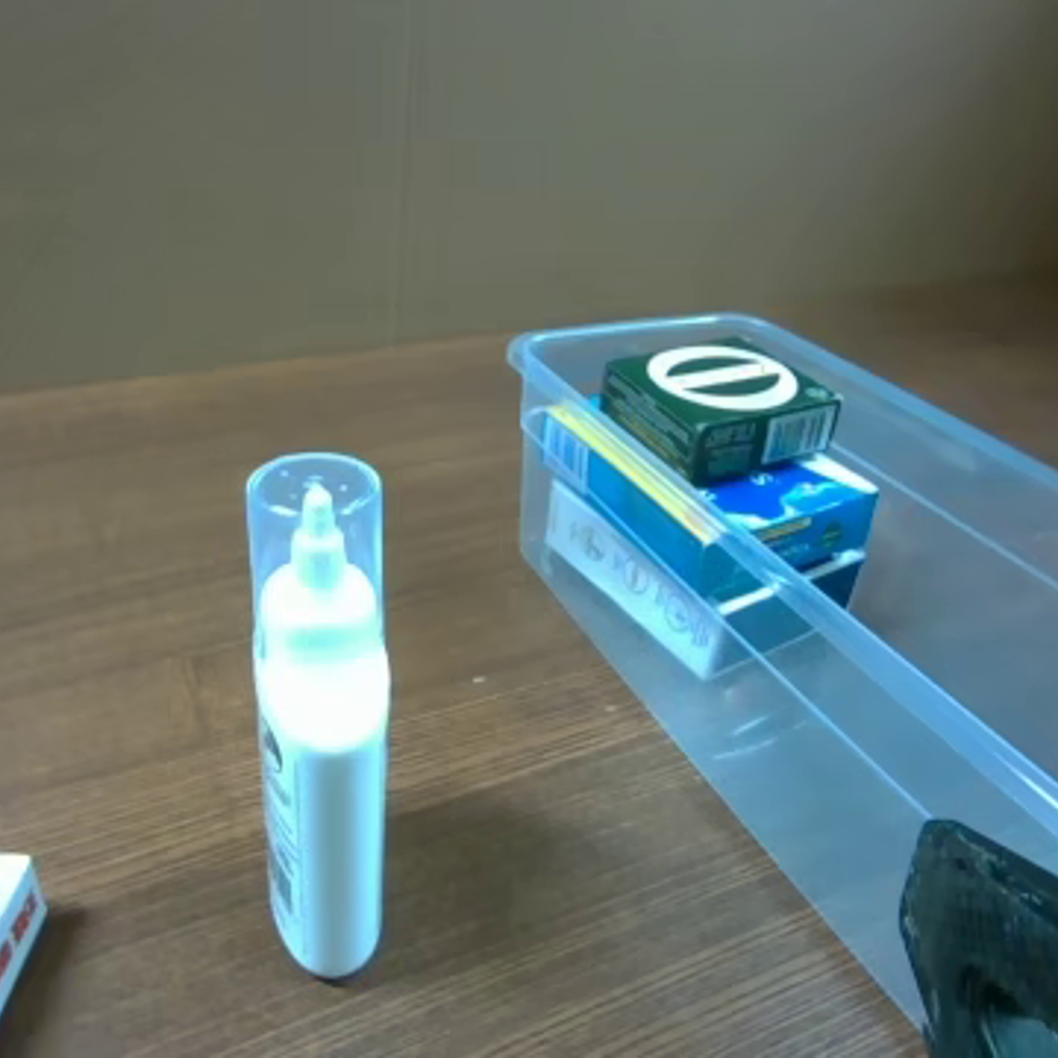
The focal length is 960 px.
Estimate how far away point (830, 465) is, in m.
0.359
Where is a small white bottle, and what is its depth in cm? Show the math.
Pixel: (315, 495)
Edge pixels: (261, 718), (387, 712)
Size in the image = √((387 − 261)² + (718 − 712)²) = 126 px
Physical size ≈ 2.8 cm
Depth = focal length × physical size ÷ size in the image = 960 × 2.8 ÷ 126 = 21.3 cm
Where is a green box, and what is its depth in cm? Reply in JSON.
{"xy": [727, 412], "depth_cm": 33.7}
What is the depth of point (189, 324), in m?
0.583
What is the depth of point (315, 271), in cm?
59.8
